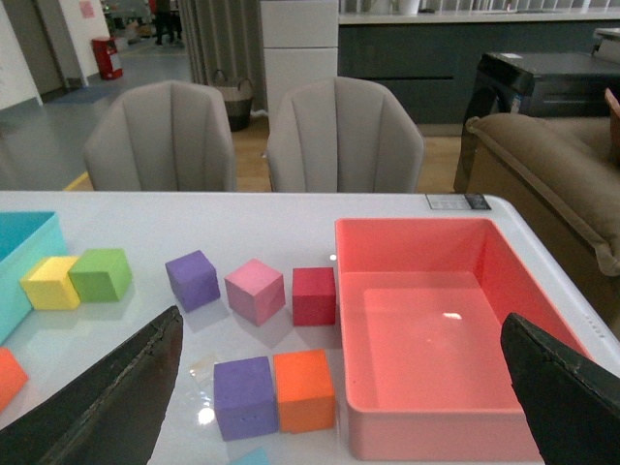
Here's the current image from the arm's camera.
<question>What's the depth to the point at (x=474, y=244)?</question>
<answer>I'd estimate 622 millimeters.</answer>
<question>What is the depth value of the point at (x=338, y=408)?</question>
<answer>Roughly 451 millimeters from the viewpoint.</answer>
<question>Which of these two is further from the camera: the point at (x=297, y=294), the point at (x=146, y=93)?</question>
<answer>The point at (x=146, y=93) is deeper.</answer>
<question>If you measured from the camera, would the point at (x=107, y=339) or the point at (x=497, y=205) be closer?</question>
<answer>That's the point at (x=107, y=339).</answer>
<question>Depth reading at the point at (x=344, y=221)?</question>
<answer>The camera is 605 millimeters from the point at (x=344, y=221).</answer>
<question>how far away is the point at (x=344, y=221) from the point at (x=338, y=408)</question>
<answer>Roughly 274 millimeters.</answer>
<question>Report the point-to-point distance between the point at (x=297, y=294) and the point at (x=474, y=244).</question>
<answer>roughly 304 millimeters</answer>
